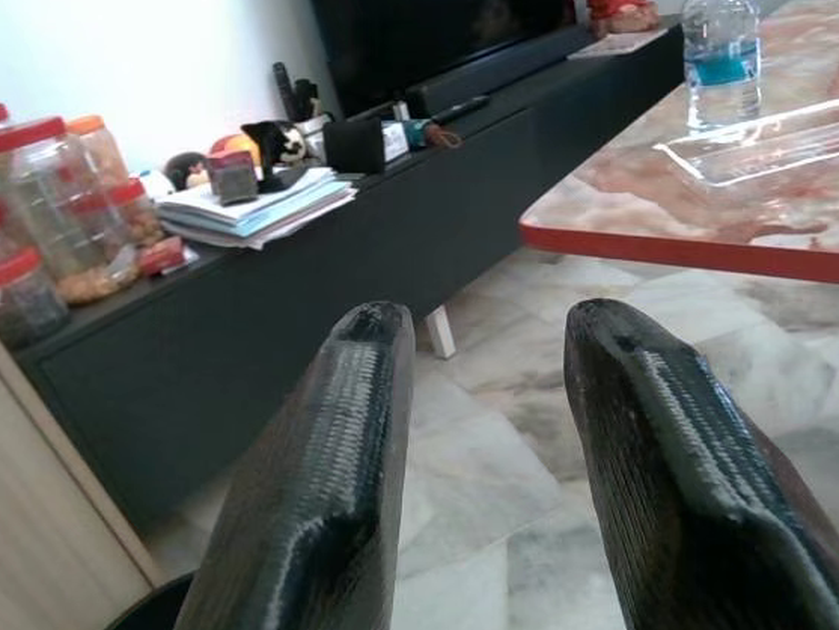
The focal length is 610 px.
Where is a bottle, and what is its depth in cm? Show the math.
Position in the image: (720, 14)
Edges: (684, 36), (758, 33)
Apparent size = sqrt((758 - 684)^2 + (36 - 33)^2) = 74 px
Actual size ≈ 5.1 cm
Distance from the camera = focal length * actual size / apparent size = 610 * 5.1 / 74 = 42.0 cm
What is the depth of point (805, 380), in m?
1.194
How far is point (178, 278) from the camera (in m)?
0.910
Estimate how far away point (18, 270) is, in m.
0.810
